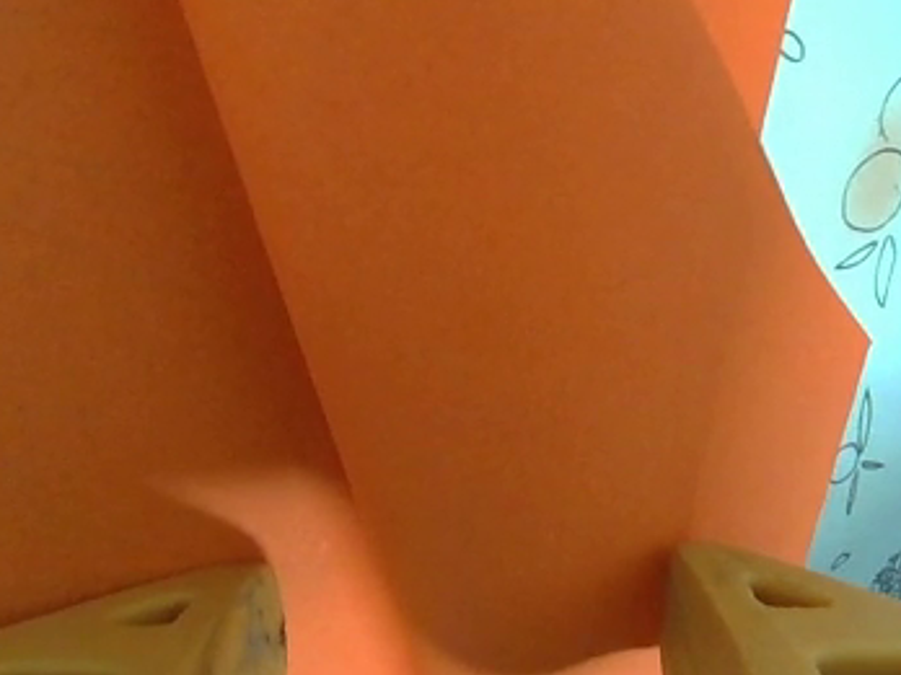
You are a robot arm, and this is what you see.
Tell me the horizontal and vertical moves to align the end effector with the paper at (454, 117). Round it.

left by 0.00 m, up by 0.04 m

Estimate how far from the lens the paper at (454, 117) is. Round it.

around 0.08 m

